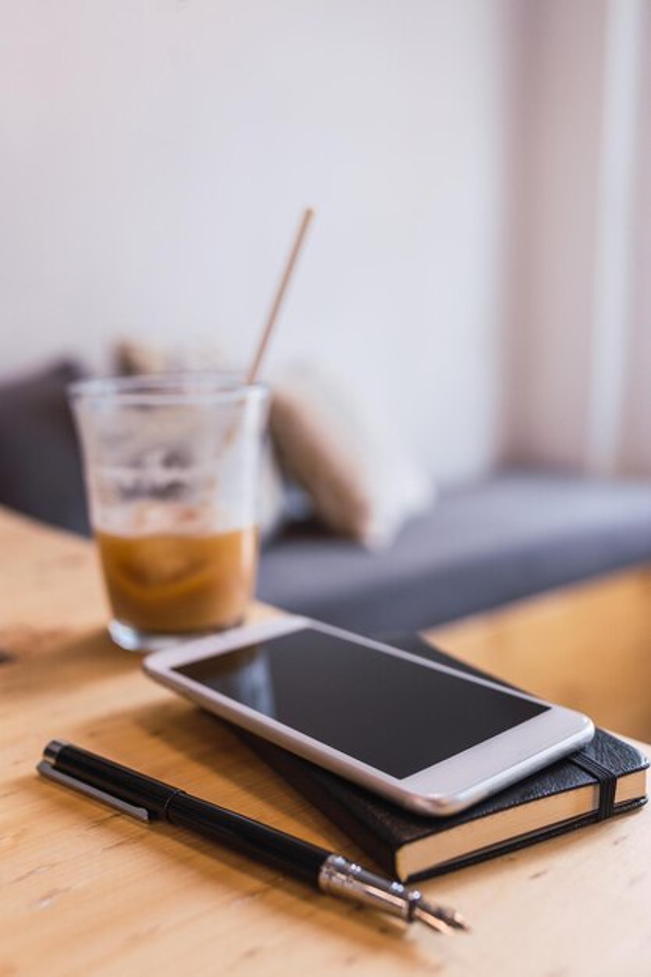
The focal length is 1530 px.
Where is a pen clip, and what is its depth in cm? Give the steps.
Pixel: (92, 792)
Endpoints: (36, 767), (149, 818)
Apparent span = √((149 - 36)² + (818 - 767)²) = 124 px
True span ≈ 3.8 cm
Depth = focal length · true span / apparent span = 1530 · 3.8 / 124 = 46.9 cm
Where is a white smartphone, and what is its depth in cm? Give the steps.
Pixel: (372, 710)
Endpoints: (147, 657), (578, 748)
Apparent span = √((578 - 147)² + (748 - 657)²) = 441 px
True span ≈ 13.5 cm
Depth = focal length · true span / apparent span = 1530 · 13.5 / 441 = 46.8 cm
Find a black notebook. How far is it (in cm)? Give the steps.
Pixel: (486, 818)
Endpoints: (277, 771), (645, 793)
Apparent span = √((645 - 277)² + (793 - 771)²) = 369 px
True span ≈ 10.2 cm
Depth = focal length · true span / apparent span = 1530 · 10.2 / 369 = 42.3 cm
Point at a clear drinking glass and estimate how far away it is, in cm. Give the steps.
Pixel: (174, 498)
Endpoints: (167, 376), (177, 639)
Apparent span = √((177 - 167)² + (639 - 376)²) = 263 px
True span ≈ 10.0 cm
Depth = focal length · true span / apparent span = 1530 · 10.0 / 263 = 58.2 cm
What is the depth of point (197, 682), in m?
0.503
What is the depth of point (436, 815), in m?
0.412
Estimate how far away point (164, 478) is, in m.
0.580
